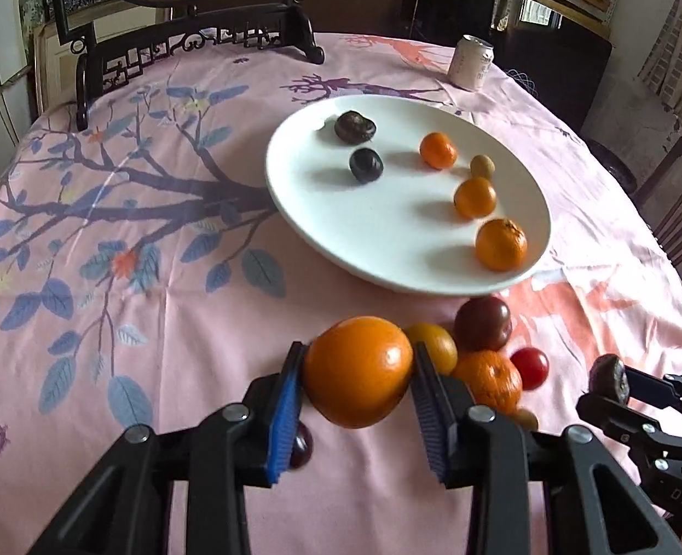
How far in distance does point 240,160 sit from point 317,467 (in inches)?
10.24

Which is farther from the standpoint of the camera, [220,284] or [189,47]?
[189,47]

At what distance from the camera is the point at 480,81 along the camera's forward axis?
458mm

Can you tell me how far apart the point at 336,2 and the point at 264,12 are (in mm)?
693

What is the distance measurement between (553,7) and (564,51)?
1.716 feet

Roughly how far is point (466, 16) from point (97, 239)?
288.7cm

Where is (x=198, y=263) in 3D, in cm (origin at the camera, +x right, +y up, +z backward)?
(-10.2, 1.0, -22.6)

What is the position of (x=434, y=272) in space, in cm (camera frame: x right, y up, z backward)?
(6.8, 0.3, -23.8)

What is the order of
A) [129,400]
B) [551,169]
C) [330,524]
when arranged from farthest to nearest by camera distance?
[551,169], [129,400], [330,524]

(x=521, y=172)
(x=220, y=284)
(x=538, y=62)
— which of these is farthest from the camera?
(x=538, y=62)

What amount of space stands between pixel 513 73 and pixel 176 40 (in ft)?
4.035

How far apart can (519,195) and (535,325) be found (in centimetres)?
13.4

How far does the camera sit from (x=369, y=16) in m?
0.909

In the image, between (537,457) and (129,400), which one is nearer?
(537,457)

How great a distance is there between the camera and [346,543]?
5.42 inches

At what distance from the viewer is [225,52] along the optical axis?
1.500ft

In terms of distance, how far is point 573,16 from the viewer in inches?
32.53

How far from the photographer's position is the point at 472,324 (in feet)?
0.634

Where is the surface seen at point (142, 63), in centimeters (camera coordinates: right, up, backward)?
(-30.4, 31.4, -36.4)

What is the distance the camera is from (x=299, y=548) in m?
0.133

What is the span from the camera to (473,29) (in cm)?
195.8

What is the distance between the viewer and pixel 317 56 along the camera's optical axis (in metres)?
0.452

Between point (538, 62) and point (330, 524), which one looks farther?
point (538, 62)
